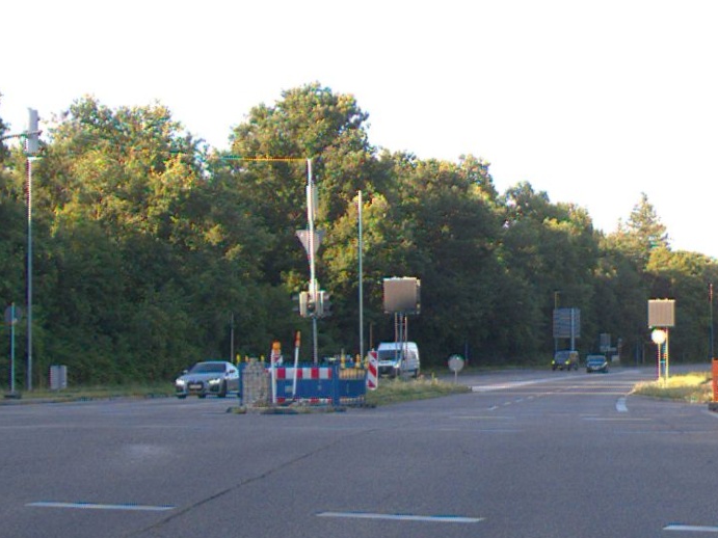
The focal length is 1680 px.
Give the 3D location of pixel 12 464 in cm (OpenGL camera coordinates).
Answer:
(-413, -226, -2081)

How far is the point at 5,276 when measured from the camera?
82389 millimetres

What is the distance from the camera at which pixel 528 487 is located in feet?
53.6

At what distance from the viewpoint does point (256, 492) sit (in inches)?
647

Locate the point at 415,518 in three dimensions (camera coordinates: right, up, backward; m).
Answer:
(0.46, -1.98, -13.92)

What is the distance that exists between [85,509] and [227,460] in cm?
569

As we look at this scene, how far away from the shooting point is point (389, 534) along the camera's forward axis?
12.8m

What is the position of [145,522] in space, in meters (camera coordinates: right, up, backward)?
(-1.74, -2.00, -14.05)

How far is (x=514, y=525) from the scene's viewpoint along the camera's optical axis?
13342 millimetres

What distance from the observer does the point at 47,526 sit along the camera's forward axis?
1407cm

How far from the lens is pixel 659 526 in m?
13.0

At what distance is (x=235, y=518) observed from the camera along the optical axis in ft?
47.1

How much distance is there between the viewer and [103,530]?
13.6 metres
